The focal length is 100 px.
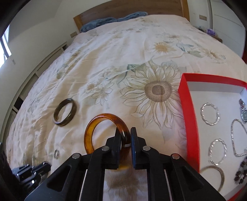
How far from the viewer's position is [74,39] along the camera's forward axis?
0.973 metres

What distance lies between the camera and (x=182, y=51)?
227mm

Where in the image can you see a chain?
(238, 139)

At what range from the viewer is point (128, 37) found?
16.03 inches

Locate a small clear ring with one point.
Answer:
(56, 153)

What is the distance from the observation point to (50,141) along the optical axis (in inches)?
6.43

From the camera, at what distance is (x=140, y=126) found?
135mm

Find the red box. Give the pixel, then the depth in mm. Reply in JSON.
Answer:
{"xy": [190, 117], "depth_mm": 93}

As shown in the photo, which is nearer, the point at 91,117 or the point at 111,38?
the point at 91,117

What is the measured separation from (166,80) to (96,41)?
2.015 ft

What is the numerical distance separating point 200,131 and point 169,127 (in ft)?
0.160

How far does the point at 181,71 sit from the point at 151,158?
0.184 meters

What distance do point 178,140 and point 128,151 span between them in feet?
0.224

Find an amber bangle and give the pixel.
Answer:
(92,129)

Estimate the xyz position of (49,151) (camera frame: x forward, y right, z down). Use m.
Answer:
(0.148, -0.175, 0.105)

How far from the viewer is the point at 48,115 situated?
196 millimetres

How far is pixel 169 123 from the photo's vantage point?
0.127 m

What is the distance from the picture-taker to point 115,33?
546mm

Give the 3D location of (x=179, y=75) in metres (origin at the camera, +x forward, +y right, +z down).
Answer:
(0.166, 0.110, -0.062)

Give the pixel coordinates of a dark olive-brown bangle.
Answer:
(65, 111)

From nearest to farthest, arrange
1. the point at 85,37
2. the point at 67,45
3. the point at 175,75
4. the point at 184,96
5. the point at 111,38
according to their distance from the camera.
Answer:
the point at 184,96 → the point at 175,75 → the point at 111,38 → the point at 85,37 → the point at 67,45

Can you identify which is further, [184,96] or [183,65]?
[183,65]
